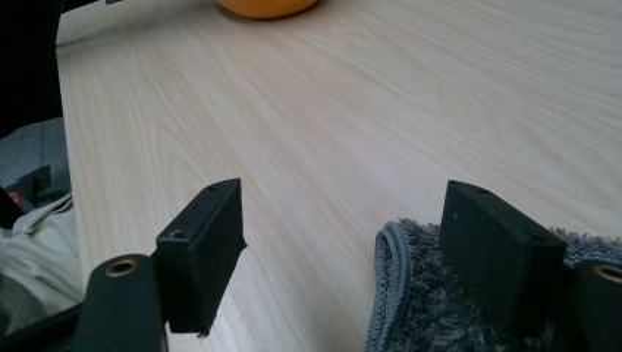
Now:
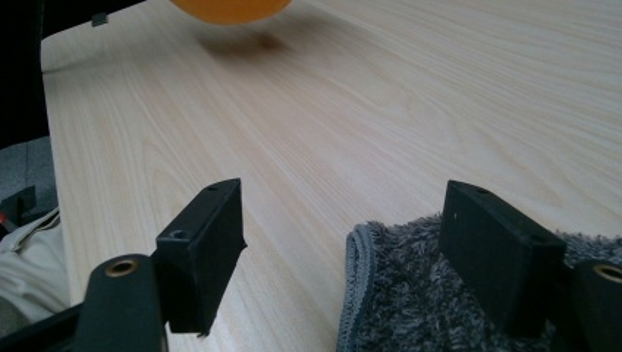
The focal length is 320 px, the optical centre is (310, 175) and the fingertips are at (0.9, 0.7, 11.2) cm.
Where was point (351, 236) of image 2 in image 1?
[382, 235]
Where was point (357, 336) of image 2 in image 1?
[390, 346]
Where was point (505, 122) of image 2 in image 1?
[548, 115]
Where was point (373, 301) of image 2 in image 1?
[408, 308]
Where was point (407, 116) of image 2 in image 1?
[439, 106]
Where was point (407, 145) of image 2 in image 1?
[439, 137]
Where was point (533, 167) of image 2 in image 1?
[581, 166]
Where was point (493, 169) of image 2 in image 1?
[536, 166]
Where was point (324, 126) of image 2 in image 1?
[350, 114]
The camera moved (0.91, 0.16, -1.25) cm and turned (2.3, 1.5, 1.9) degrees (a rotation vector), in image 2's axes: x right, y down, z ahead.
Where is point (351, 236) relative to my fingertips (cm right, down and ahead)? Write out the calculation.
In image 1: (382, 235)
Lens distortion: small
With the camera's turn undone = (382, 235) rotated by (-2.3, -1.5, -1.9) degrees = (376, 246)
Shift in x = 376 - 351 = 25 px
Pixels from centre = 376 - 310 = 66 px
Depth = (focal length * move right - pixels from centre * move ahead) / shift = (320 * 0.91 - 66 * (-1.25)) / 25 = (291.2 - (-82.5)) / 25 = 373.7 / 25 = 14.9 cm
Right of the camera = (x - centre x) * depth / focal length = (351 - 310) * 14.9 / 320 = 1.9 cm
Down from the camera = (y - centre y) * depth / focal length = (236 - 175) * 14.9 / 320 = 2.8 cm
Offset = (right, down, depth) - fingertips = (1.9, 2.8, 14.9) - (0.9, 0.7, 11.2) = (1.0, 2.1, 3.7) cm
Would closing now pinch that exact spot? no
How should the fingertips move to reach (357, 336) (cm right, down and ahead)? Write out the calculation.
In image 1: (390, 346)
Lens distortion: small
With the camera's turn undone = (390, 346) rotated by (-2.3, -1.5, -1.9) degrees = (389, 359)
Shift in x = 389 - 357 = 32 px
Pixels from centre = 389 - 310 = 79 px
Depth = (focal length * move right - pixels from centre * move ahead) / shift = (320 * 0.91 - 79 * (-1.25)) / 32 = (291.2 - (-98.75)) / 32 = 389.95 / 32 = 12.2 cm
Right of the camera = (x - centre x) * depth / focal length = (357 - 310) * 12.2 / 320 = 1.8 cm
Down from the camera = (y - centre y) * depth / focal length = (336 - 175) * 12.2 / 320 = 6.1 cm
Offset = (right, down, depth) - fingertips = (1.8, 6.1, 12.2) - (0.9, 0.7, 11.2) = (0.9, 5.4, 1.0) cm
Would closing now pinch that exact spot? no
